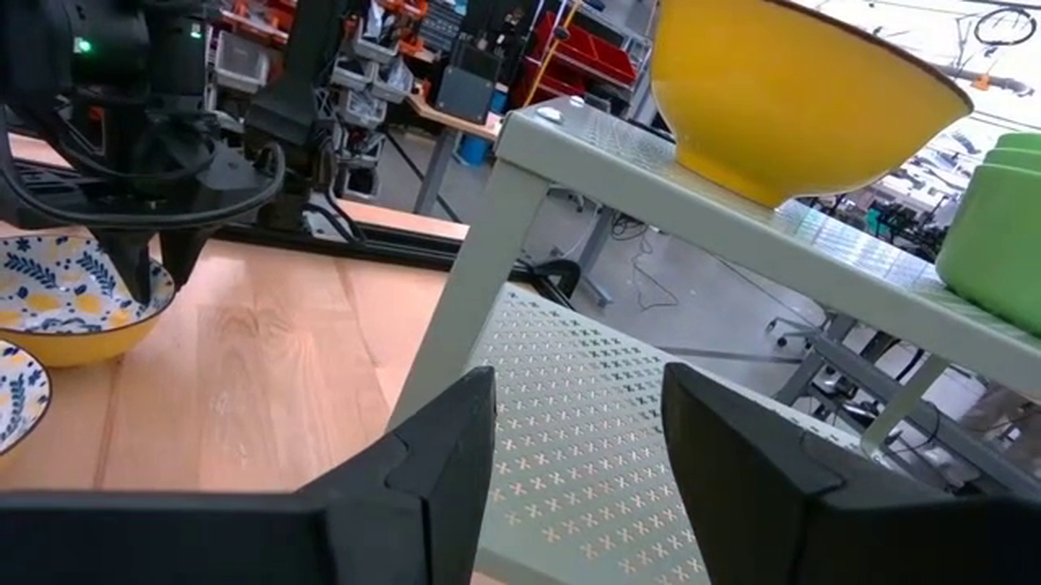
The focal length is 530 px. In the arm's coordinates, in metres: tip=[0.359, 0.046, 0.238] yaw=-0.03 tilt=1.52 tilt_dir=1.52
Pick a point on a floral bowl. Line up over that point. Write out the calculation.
Floral bowl: pixel (74, 317)
Spot straight below the gripper: below the image
Gap right in the image ~ -0.280 m
Gap up in the image ~ 0.246 m
Image right, in the arm's axes = (cos(yaw), sin(yaw)) = (cos(-0.03), sin(-0.03)) = (1.000, -0.030)
Image up, in the arm's axes = (-sin(yaw), cos(yaw)) = (0.030, 1.000)
Move = gap right * image right + gap up * image up = -0.280 * (1.000, -0.030) + 0.246 * (0.030, 1.000) = (-0.273, 0.254) m
New position = tip + move = (0.359, 0.046) + (-0.273, 0.254) = (0.086, 0.300) m
Distance to move = sqrt((-0.273)**2 + 0.254**2) = 0.373 m
Already lined up (within 0.02 m)? 0.373 >= 0.02, so no
